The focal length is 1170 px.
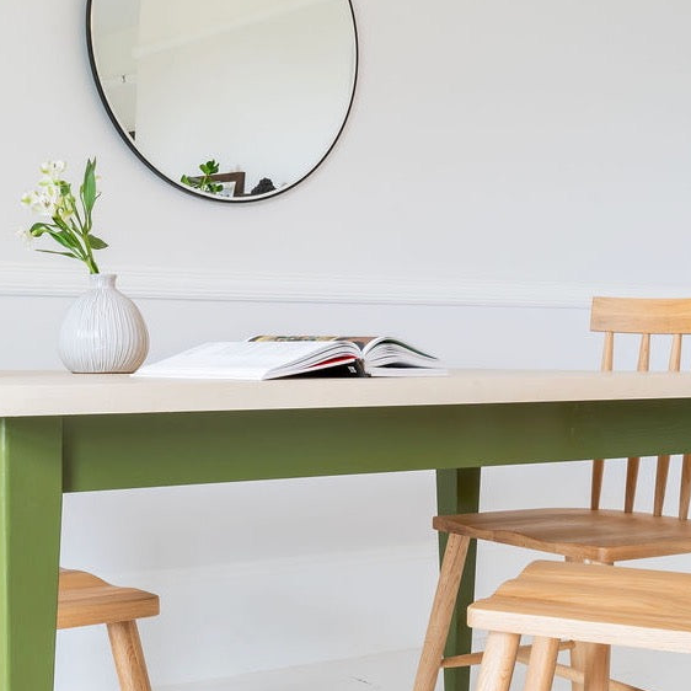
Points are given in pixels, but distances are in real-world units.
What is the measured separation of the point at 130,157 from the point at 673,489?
181 centimetres

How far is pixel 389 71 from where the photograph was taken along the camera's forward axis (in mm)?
2885

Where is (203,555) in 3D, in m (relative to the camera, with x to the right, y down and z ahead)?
(-0.32, 0.47, 2.63)

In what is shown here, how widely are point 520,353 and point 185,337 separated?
954mm

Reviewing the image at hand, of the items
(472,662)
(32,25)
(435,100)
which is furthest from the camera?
(435,100)

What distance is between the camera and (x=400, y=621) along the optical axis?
2849 mm

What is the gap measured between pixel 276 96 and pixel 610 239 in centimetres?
110

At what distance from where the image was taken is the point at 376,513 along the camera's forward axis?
2854 mm

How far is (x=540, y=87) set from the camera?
313 centimetres

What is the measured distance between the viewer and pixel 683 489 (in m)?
2.18

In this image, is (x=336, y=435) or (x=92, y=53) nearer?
(x=336, y=435)

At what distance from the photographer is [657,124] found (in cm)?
337

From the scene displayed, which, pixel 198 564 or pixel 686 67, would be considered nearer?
pixel 198 564

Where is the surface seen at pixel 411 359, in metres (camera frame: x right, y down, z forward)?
(0.08, 0.02, 1.44)

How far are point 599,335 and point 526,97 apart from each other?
0.68 metres

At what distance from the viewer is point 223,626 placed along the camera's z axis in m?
2.62

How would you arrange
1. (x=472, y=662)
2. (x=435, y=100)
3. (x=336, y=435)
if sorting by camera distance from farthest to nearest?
(x=435, y=100), (x=472, y=662), (x=336, y=435)

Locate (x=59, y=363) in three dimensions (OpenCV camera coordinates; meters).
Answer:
(-0.60, 0.04, 2.47)

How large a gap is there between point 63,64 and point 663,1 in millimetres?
1809

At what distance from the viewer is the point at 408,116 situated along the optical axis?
115 inches

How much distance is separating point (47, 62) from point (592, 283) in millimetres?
1560

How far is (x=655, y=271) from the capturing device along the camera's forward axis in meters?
3.35

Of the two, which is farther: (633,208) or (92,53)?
(633,208)
